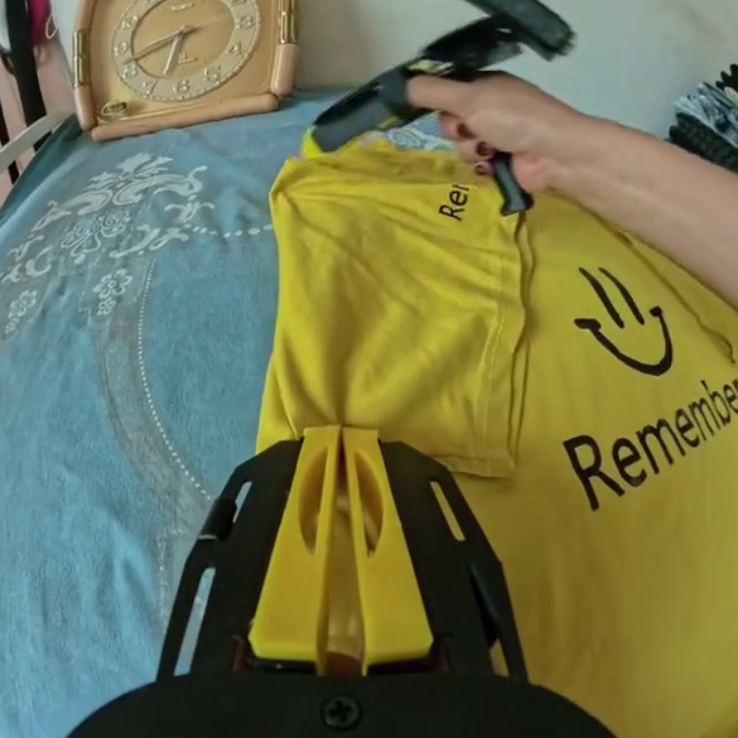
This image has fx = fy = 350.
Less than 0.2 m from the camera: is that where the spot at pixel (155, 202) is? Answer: no
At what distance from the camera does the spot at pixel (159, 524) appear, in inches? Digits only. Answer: 6.5
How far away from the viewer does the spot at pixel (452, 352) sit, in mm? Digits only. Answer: 251
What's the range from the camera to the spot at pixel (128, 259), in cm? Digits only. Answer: 29.5
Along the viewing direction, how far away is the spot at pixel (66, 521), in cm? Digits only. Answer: 15.6
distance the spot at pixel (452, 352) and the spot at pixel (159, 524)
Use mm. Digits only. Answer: 220
